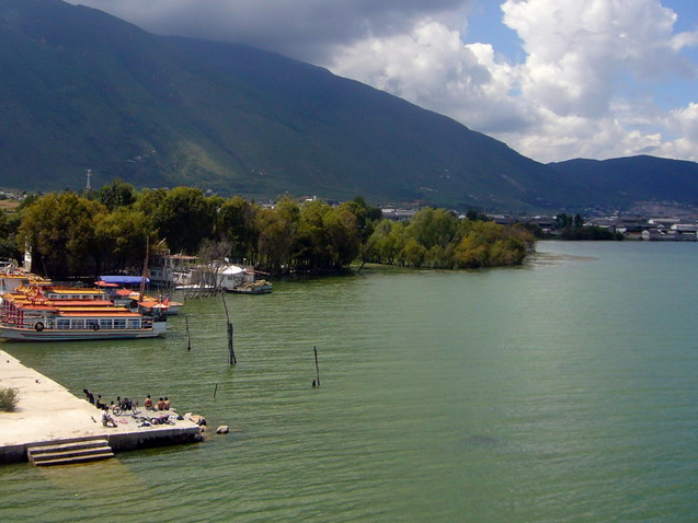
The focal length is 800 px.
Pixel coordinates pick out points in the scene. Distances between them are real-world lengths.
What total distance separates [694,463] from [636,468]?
2.42 meters

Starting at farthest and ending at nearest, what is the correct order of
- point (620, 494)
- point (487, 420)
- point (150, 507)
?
point (487, 420) → point (620, 494) → point (150, 507)

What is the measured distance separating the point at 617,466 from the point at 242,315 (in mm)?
38581

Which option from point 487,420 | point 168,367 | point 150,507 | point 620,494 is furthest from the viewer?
point 168,367

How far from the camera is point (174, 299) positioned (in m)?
72.6

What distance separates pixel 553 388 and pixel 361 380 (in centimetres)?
919

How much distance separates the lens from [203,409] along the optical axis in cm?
3236

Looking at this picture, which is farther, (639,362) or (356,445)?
(639,362)

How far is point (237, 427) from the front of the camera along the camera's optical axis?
30.2 meters

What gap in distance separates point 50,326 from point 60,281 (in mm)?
30813

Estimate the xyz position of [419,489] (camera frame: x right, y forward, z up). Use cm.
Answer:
(207, 2467, -691)

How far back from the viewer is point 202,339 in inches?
1991

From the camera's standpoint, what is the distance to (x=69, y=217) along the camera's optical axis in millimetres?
75253

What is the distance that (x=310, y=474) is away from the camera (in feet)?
83.0

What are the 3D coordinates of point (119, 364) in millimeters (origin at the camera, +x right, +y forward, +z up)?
(-12057, 41148, -5468)

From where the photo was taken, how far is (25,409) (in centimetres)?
2853

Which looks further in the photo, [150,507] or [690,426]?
[690,426]

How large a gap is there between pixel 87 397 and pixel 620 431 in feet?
69.7

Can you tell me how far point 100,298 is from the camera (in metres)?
55.2

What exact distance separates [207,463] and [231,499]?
3252 mm

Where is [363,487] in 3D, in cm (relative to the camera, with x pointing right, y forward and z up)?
(39, 2451, -685)

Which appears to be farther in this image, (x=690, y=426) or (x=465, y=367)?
(x=465, y=367)

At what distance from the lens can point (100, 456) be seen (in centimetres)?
2519
